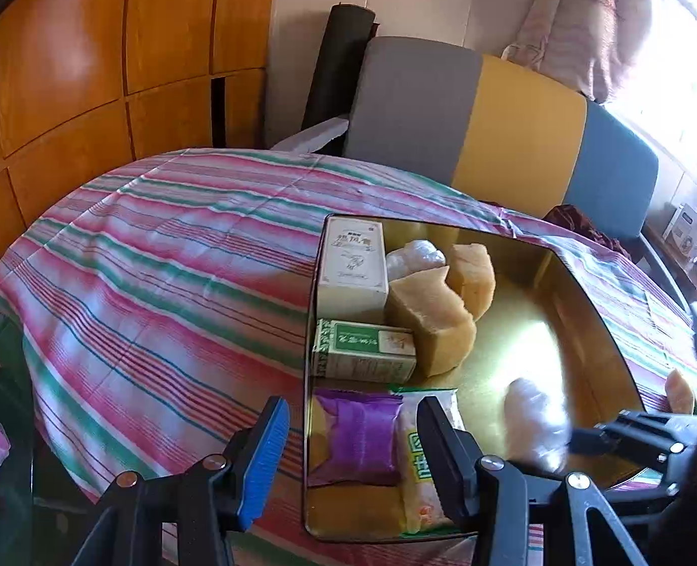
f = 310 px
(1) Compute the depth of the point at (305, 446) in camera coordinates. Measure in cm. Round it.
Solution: 13
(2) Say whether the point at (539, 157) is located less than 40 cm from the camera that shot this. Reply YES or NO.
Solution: NO.
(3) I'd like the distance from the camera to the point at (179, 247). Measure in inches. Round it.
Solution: 13
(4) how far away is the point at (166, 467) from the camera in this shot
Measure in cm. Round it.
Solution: 15
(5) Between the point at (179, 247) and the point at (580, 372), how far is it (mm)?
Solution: 470
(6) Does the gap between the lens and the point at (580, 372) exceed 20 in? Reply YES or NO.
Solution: NO.
